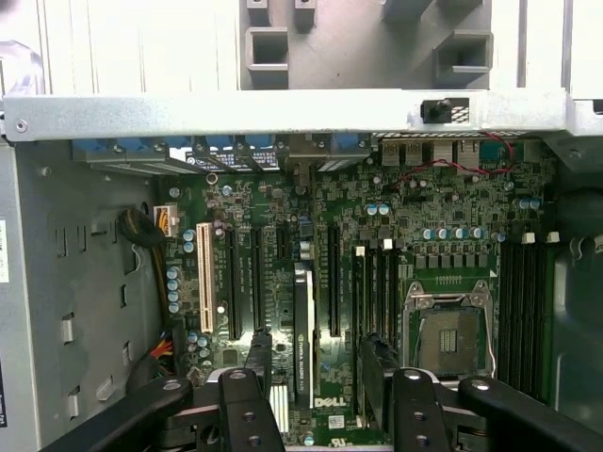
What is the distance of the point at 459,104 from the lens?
0.488 feet

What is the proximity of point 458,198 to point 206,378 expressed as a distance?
0.828 ft

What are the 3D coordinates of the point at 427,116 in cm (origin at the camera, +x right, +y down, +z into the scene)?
(5.1, -4.6, 14.8)

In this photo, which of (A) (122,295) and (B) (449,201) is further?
(B) (449,201)

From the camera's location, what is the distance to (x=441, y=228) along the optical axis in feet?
0.979

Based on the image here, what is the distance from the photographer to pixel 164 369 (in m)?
0.270

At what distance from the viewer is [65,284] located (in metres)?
0.180

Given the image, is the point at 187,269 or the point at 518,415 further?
the point at 187,269

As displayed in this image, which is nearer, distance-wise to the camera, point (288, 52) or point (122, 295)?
point (122, 295)

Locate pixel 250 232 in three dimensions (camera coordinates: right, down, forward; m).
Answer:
(-0.040, 0.001, 0.297)

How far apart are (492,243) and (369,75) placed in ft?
0.567

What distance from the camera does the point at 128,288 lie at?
0.249 meters

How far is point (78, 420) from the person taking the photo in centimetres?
18.7

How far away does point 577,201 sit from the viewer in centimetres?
28.2

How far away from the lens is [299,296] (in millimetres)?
232

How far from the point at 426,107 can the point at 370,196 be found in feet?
0.505

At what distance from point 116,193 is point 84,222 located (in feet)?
0.135
